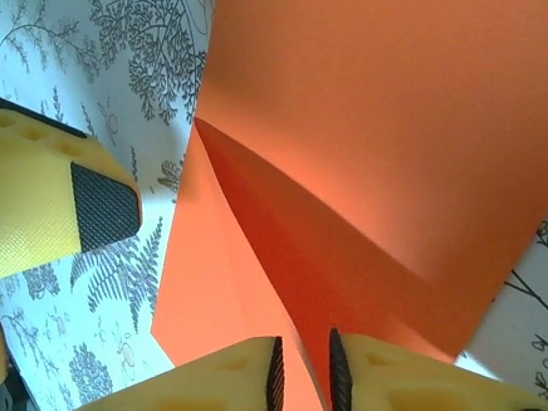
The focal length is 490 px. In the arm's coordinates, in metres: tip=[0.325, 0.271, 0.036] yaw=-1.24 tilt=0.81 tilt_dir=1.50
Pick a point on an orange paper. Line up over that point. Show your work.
Orange paper: pixel (430, 35)
Where the gripper would land: (378, 317)
Error right in the image: about 0.011 m
Error up in the image: about 0.061 m
Image right, in the arm's axes = (cos(yaw), sin(yaw)) = (cos(-1.24), sin(-1.24)) = (0.325, -0.946)
Image up, in the arm's axes = (-sin(yaw), cos(yaw)) = (0.946, 0.325)
Move = error right * image right + error up * image up = 0.011 * (0.325, -0.946) + 0.061 * (0.946, 0.325) = (0.061, 0.009) m
Goal = tip + move = (0.325, 0.271) + (0.061, 0.009) = (0.386, 0.280) m
Distance to move = sqrt(0.061^2 + 0.009^2) = 0.062 m
Lined up to begin with (within 0.02 m)? 0.062 >= 0.02, so no
